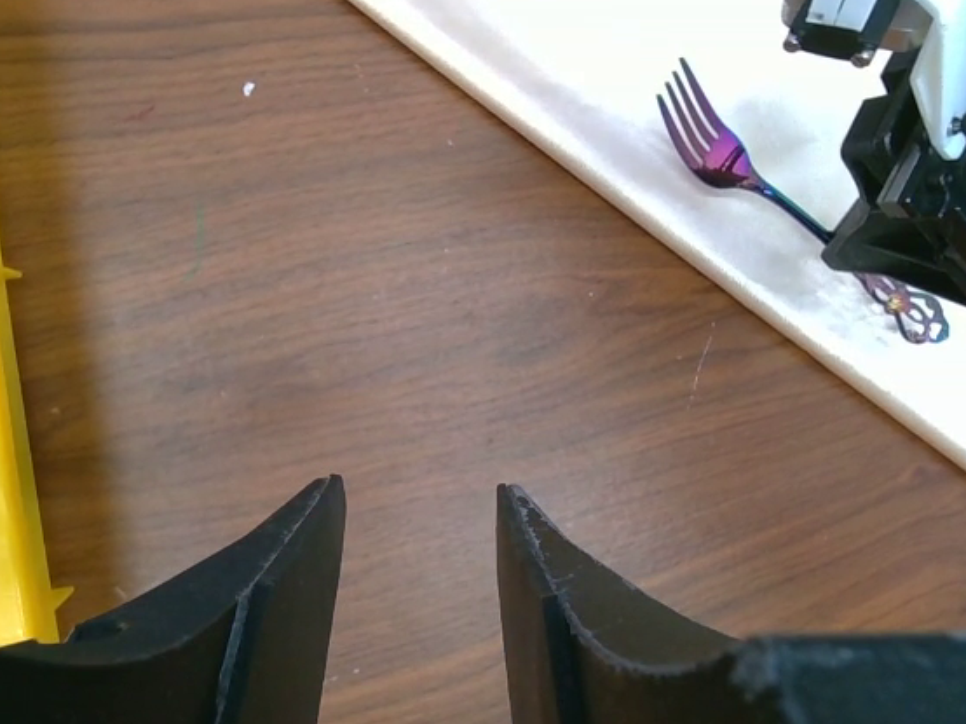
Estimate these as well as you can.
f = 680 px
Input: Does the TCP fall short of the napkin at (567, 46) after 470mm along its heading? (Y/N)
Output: N
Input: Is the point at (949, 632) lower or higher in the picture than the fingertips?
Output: lower
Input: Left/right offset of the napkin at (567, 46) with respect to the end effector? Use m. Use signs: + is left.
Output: -0.061
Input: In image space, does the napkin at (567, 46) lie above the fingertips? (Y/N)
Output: Y
